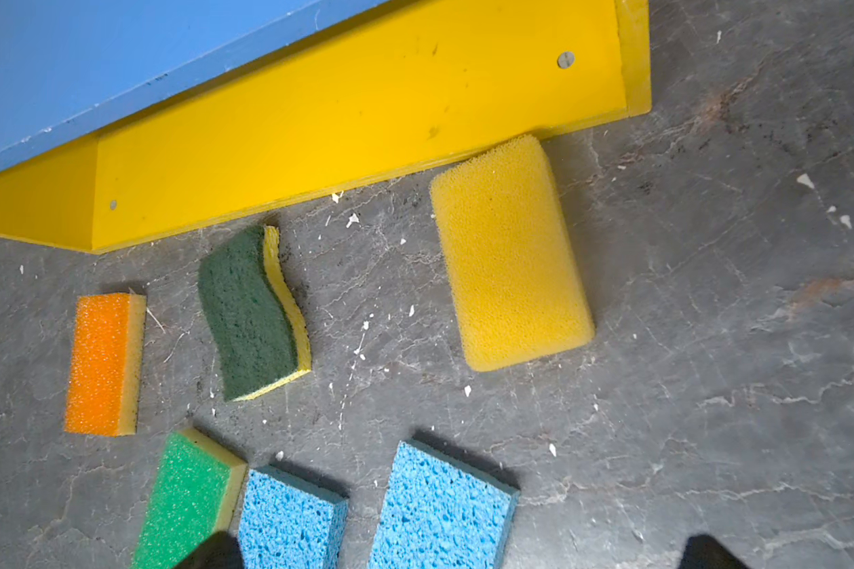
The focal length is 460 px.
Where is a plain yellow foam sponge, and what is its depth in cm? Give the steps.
Location: (512, 268)
Endpoints: (478, 156), (534, 358)
Apparent span = sqrt((534 - 478)^2 + (358 - 156)^2) = 210 px
Real span ≈ 11.2 cm
Distance from the camera = focal length * real span / apparent span = 460 * 11.2 / 210 = 24.5 cm
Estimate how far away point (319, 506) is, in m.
0.294
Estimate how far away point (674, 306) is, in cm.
23.9
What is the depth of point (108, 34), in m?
0.217
